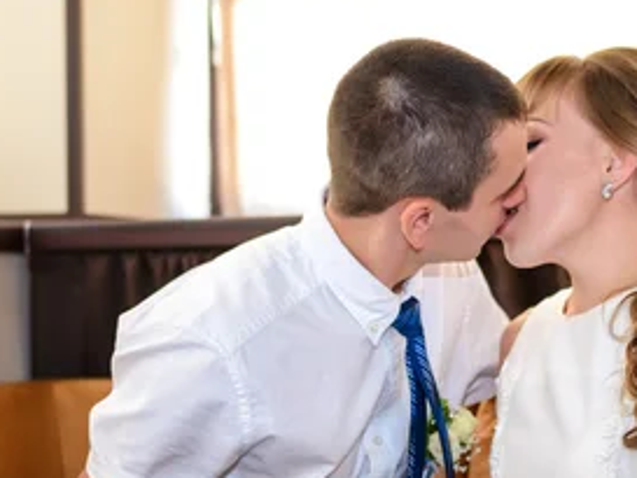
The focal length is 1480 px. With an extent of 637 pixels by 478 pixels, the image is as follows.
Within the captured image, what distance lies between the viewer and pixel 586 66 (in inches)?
97.6

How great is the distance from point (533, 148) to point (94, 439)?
87 cm

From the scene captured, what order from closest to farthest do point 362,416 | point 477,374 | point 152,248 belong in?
point 362,416, point 477,374, point 152,248

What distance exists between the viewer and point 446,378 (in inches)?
112

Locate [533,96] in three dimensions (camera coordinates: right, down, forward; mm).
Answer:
(370, -246, 2545)

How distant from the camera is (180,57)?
4407 mm

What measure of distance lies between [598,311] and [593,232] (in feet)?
0.44

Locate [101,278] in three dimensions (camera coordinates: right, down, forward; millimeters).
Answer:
(-538, 100, 3744)

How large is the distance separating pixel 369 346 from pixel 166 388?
1.17 feet

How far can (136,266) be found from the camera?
3.73 m

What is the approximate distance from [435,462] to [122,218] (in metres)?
1.98

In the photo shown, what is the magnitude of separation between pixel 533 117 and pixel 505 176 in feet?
0.60

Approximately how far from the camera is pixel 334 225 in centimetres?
251

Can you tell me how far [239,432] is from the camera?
2.21 metres

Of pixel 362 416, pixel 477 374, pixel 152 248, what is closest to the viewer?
pixel 362 416

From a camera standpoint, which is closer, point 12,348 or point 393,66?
point 393,66

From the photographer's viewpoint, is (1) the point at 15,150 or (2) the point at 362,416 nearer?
(2) the point at 362,416

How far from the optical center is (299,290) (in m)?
2.36

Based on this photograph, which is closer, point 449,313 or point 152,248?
point 449,313

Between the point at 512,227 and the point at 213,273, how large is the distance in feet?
1.72

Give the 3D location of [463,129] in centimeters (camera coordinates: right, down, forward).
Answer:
(23, -17, 235)

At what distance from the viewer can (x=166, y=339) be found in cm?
223

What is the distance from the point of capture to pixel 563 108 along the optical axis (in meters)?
2.50
